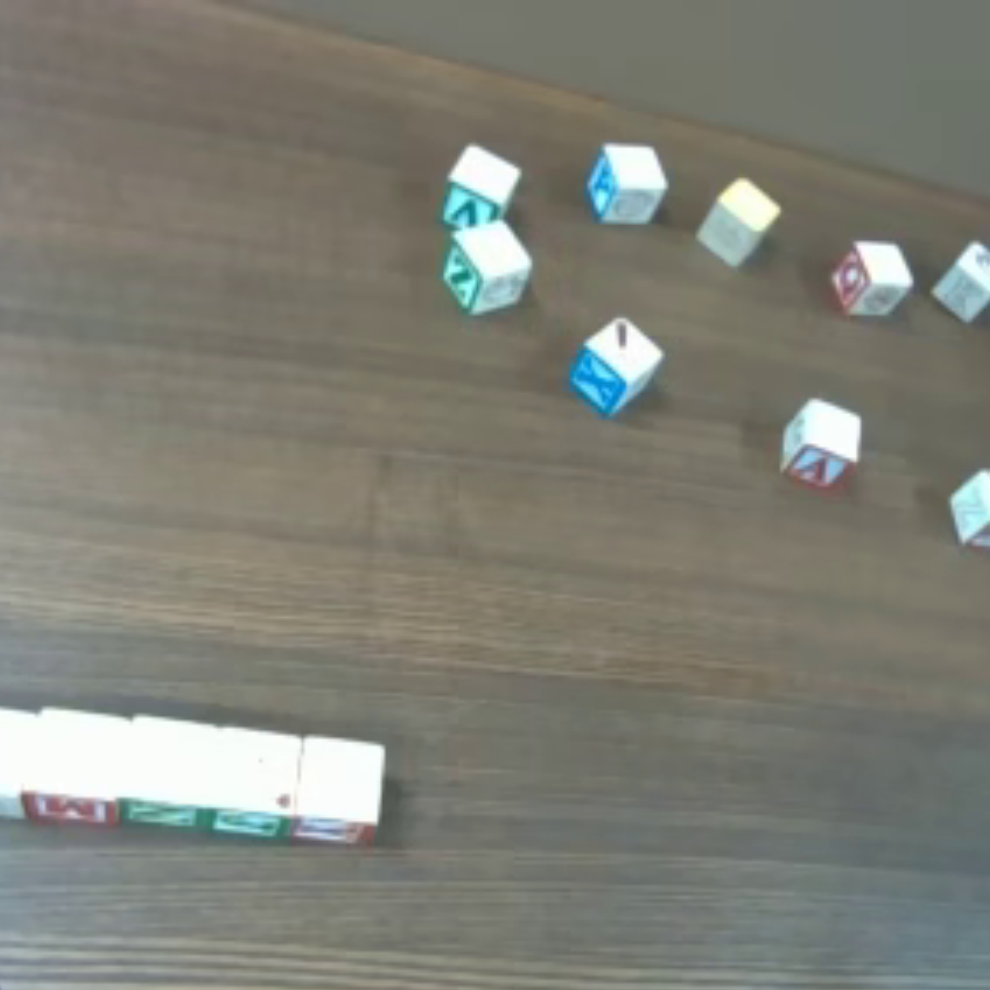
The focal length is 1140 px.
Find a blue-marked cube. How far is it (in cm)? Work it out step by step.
Position in the image: (488, 264)
Opposite edges: (468, 230), (506, 305)
Span in the image = sqrt((506 - 468)**2 + (305 - 230)**2) = 84 px
Actual span ~ 4.0 cm
Depth = focal length * actual span / span in the image = 1140 * 4.0 / 84 = 54.3 cm
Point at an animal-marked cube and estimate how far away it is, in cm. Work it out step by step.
Position in the image: (620, 362)
Opposite edges: (583, 397), (645, 336)
Span in the image = sqrt((645 - 583)**2 + (397 - 336)**2) = 87 px
Actual span ~ 4.2 cm
Depth = focal length * actual span / span in the image = 1140 * 4.2 / 87 = 55.0 cm
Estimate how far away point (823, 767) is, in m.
0.520
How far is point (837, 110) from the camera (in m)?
0.690
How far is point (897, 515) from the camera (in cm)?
60.3
